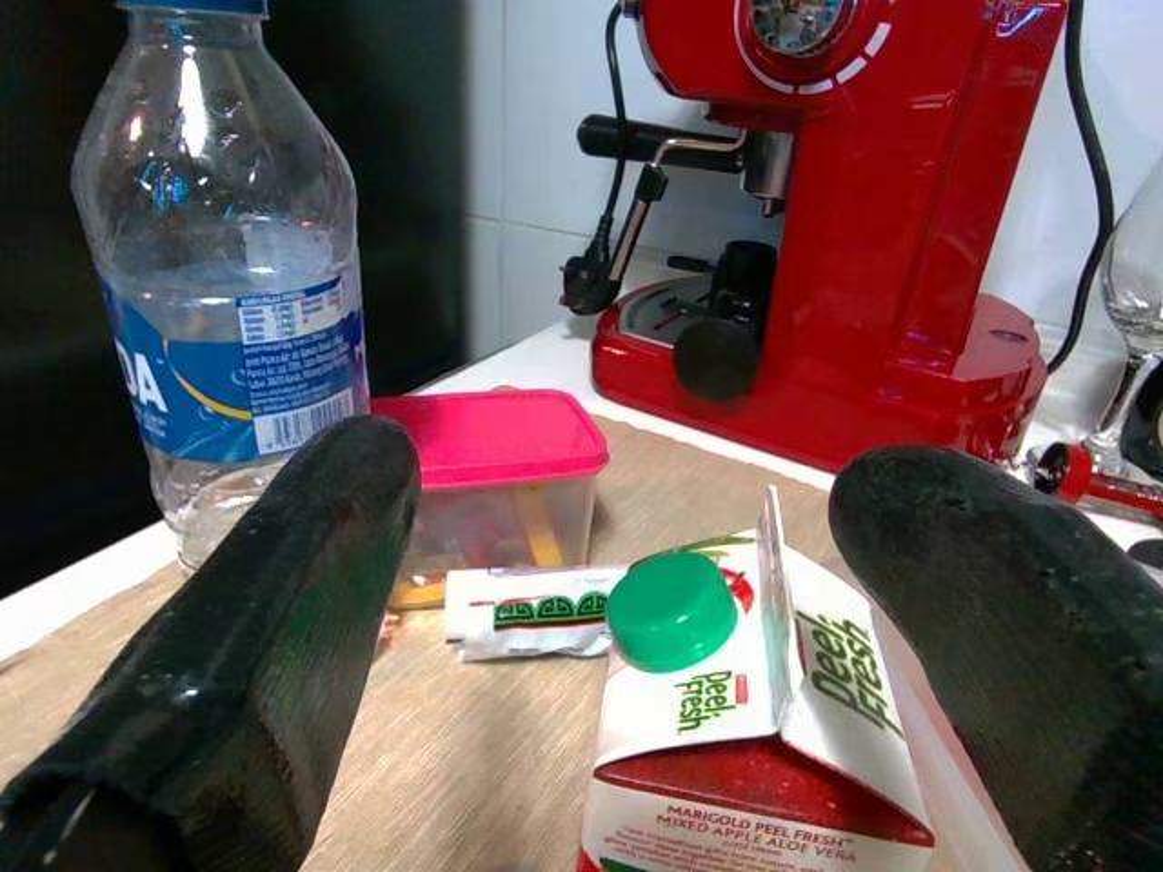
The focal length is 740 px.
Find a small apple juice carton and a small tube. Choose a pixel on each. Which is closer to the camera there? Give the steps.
Small apple juice carton: pixel (765, 765), depth ≈ 14.1 cm
Small tube: pixel (536, 609), depth ≈ 24.9 cm
Depths: 14.1 < 24.9
Closer to the camera: small apple juice carton
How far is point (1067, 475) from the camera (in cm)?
37.2
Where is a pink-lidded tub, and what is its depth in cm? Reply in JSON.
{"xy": [482, 482], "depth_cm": 25.9}
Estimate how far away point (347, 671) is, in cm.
7.5
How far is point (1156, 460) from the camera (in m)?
0.41
